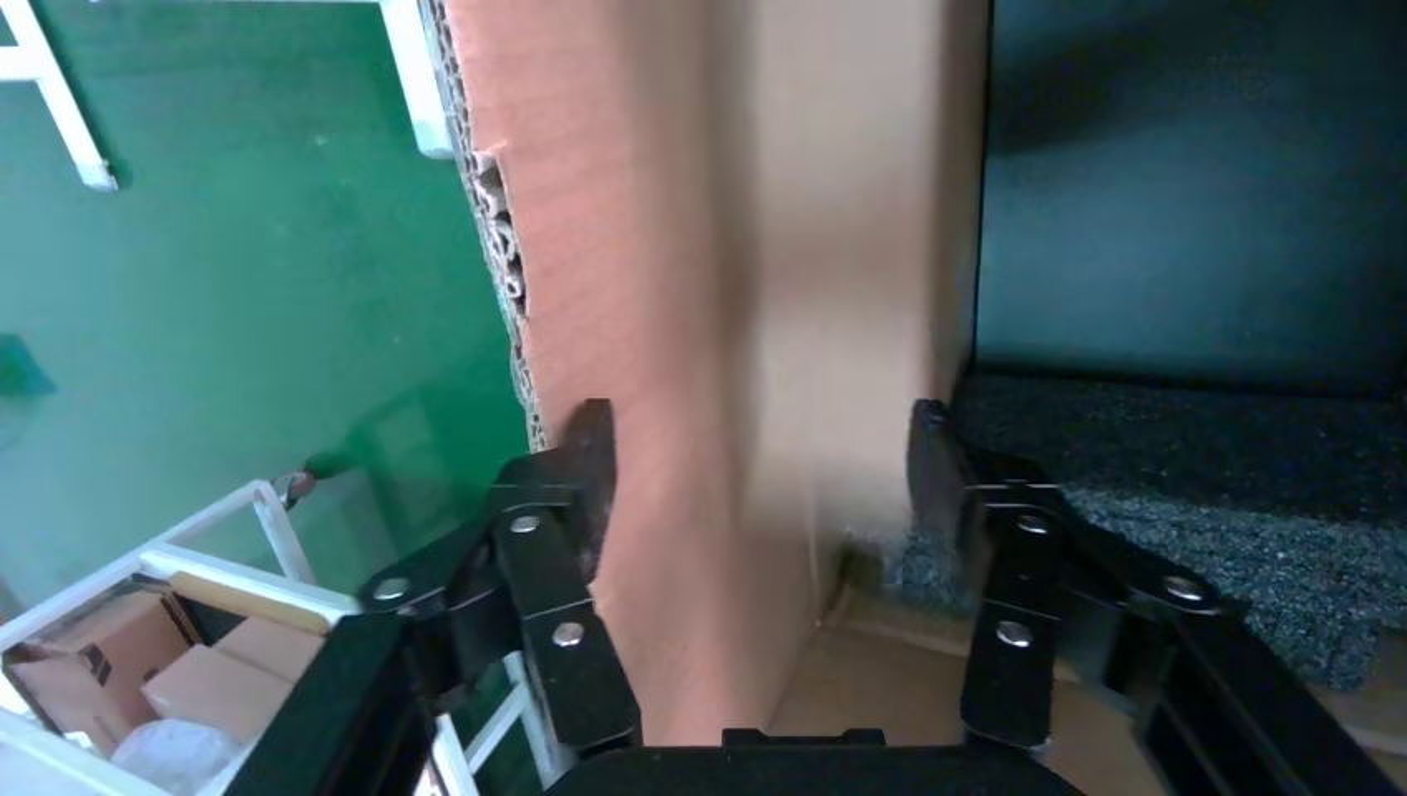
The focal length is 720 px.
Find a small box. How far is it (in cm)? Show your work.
Location: (213, 692)
Edges: (201, 723), (229, 657)
Apparent size = sqrt((229 - 201)^2 + (723 - 657)^2) = 72 px
Real size ≈ 11.4 cm
Distance from the camera = focal length * real size / apparent size = 720 * 11.4 / 72 = 114.0 cm
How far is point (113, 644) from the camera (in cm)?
131.8
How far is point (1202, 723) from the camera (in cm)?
8.9
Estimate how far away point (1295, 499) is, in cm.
24.9
